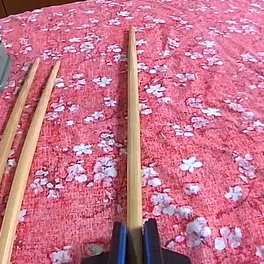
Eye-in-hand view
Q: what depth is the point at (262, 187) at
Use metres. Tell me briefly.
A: The point at (262, 187) lies at roughly 0.137 m from the camera.
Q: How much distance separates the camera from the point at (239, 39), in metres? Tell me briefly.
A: The z-distance from the camera to the point at (239, 39) is 0.239 m.
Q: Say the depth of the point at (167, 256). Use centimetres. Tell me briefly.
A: Measured from the camera, the point at (167, 256) is 9.4 cm away.
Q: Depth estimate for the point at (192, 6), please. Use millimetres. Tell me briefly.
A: The distance between the lens and the point at (192, 6) is 293 mm.
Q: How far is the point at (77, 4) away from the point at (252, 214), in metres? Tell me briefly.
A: The distance separating the point at (77, 4) and the point at (252, 214) is roughly 0.285 m.
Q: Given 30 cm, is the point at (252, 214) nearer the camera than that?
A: yes
